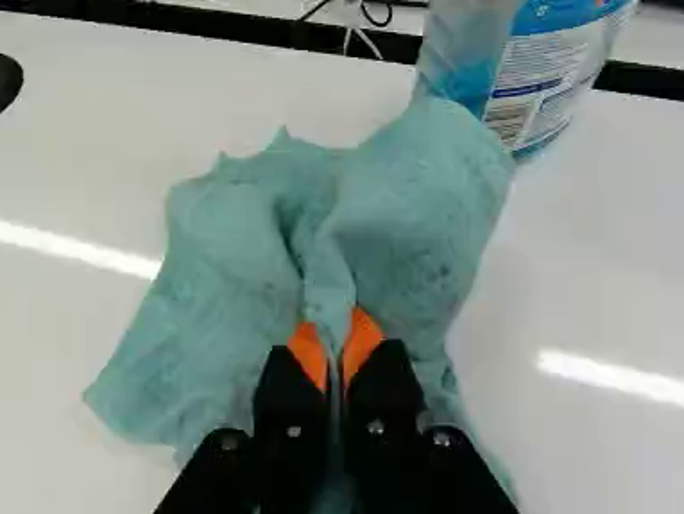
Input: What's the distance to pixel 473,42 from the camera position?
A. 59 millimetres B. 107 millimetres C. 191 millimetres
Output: C.
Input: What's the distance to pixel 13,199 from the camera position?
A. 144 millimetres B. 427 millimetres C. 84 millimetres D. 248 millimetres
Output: D.
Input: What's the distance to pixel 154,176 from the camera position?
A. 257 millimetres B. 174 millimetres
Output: A.
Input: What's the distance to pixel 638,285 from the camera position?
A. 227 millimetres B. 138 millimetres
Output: A.
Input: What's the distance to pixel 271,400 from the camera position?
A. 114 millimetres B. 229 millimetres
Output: A.
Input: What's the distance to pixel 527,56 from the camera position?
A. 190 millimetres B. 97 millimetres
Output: A.
